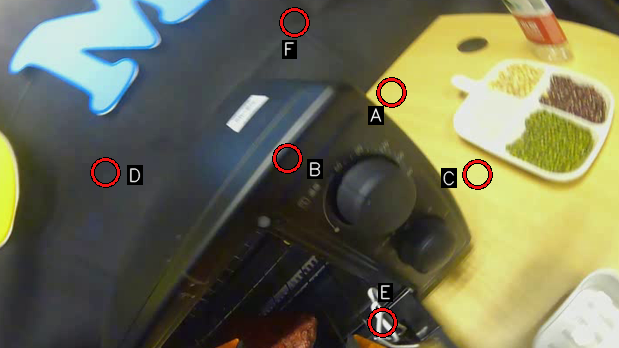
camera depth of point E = 16 centimeters
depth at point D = 35 centimeters
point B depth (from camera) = 11 centimeters
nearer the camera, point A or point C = point C
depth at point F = 38 centimeters
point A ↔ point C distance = 23 centimeters
